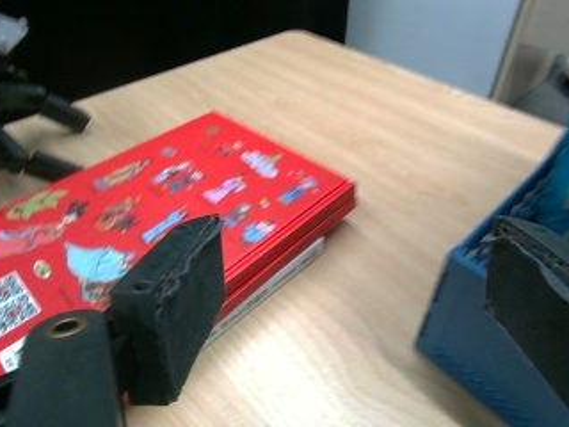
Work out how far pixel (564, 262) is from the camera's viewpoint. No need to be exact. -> 67 millimeters.
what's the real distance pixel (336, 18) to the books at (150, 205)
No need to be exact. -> 1435 millimeters.
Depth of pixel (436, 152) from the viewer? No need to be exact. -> 372 millimeters.
